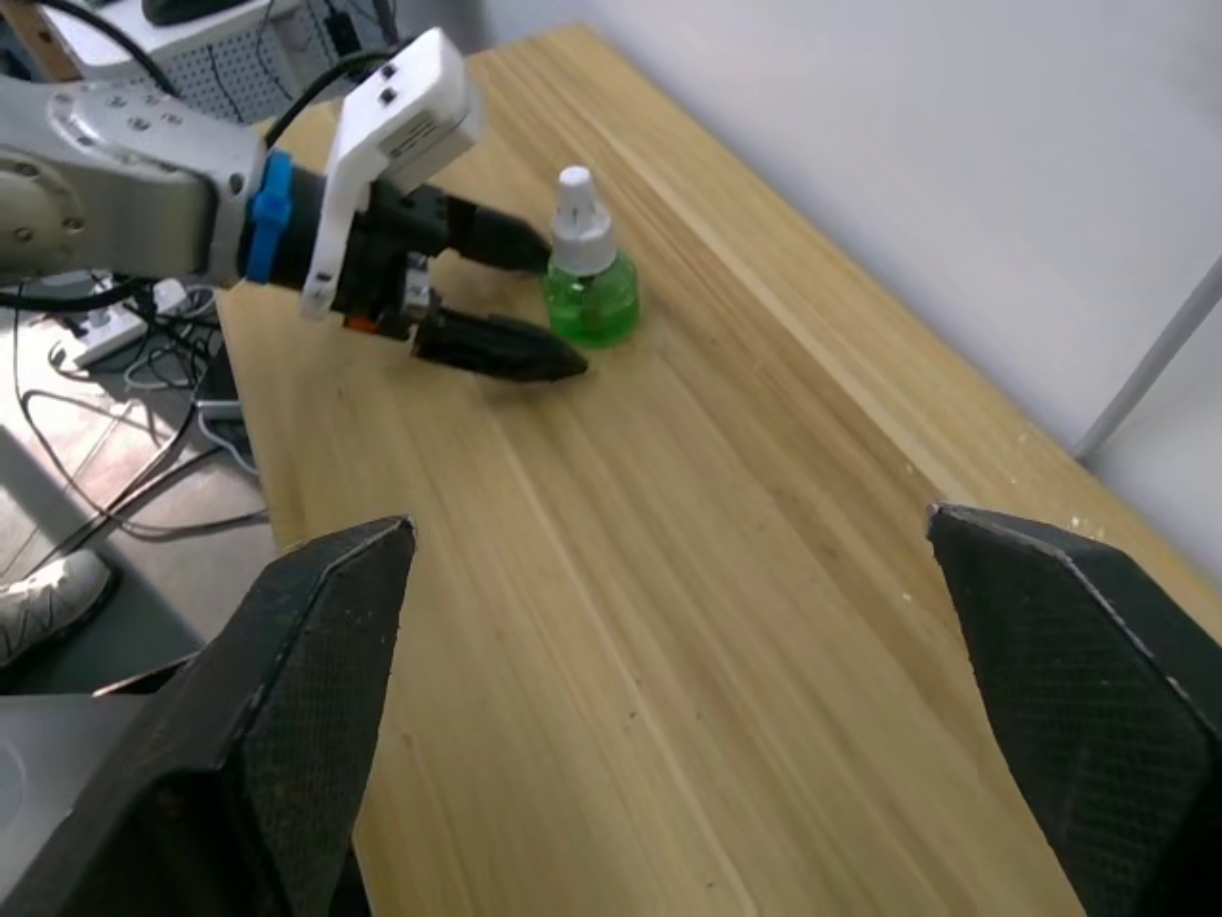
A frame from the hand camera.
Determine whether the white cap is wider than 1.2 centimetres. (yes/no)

Yes

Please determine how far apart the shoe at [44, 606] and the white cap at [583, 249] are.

109 centimetres

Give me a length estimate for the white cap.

4 centimetres

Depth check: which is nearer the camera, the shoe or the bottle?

The bottle

